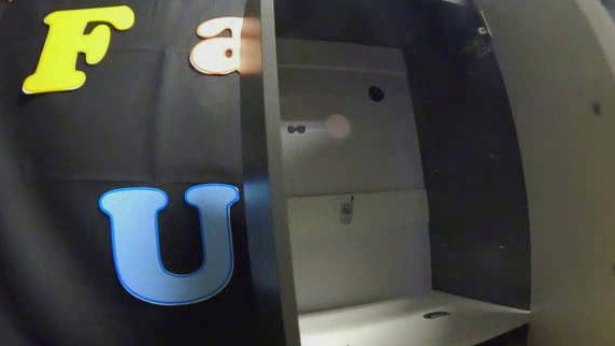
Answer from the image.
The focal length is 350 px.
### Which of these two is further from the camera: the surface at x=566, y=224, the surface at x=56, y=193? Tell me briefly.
The surface at x=56, y=193, I'd say.

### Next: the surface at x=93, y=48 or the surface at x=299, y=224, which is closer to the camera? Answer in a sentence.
That's the surface at x=299, y=224.

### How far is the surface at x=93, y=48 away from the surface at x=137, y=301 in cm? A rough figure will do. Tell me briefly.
About 70 centimeters.

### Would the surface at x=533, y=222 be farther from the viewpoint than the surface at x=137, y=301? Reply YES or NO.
NO

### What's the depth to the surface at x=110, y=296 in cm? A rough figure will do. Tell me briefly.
61 centimeters or so.

